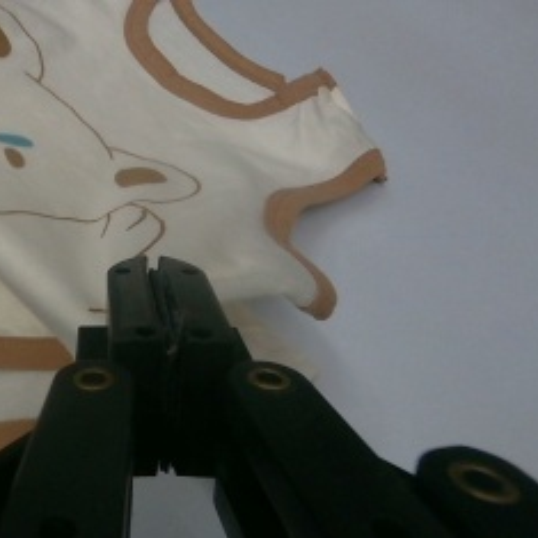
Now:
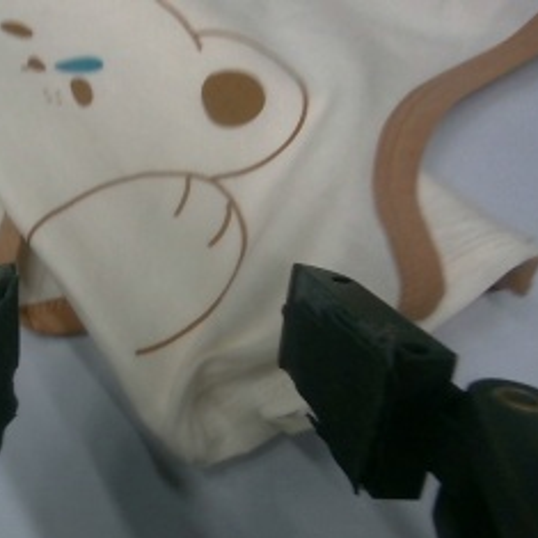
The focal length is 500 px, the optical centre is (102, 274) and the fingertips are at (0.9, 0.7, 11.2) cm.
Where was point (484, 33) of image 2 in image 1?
[324, 167]
